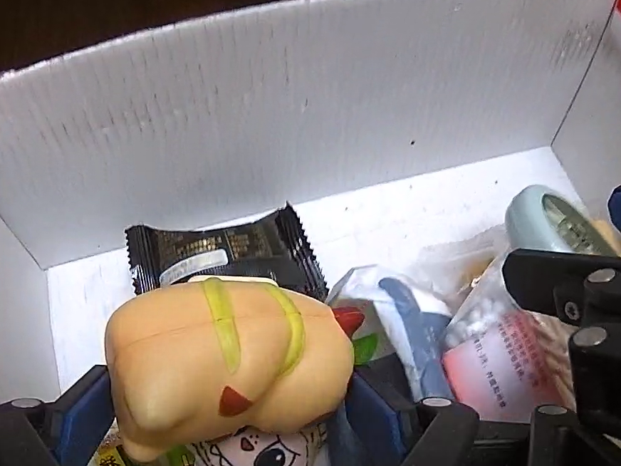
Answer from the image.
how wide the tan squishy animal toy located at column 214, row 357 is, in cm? I'd say 4.0 centimetres.
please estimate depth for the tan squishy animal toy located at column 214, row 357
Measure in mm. Roughly 125 millimetres from the viewpoint.
